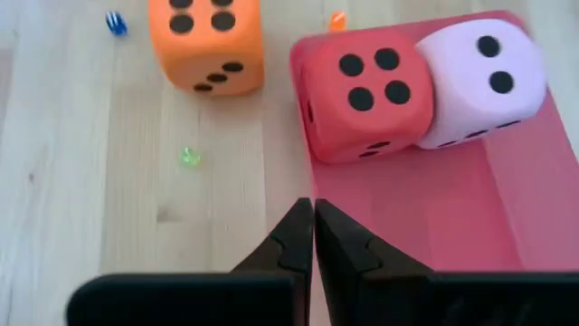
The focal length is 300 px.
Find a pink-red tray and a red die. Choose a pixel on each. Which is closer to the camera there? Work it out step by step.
Pink-red tray: pixel (471, 204), depth ~ 26.3 cm
Red die: pixel (360, 71), depth ~ 20.2 cm
Compare the depths: 20.2 < 26.3
Closer: red die
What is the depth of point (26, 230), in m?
0.245
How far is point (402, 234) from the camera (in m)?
0.254
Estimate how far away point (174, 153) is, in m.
0.263
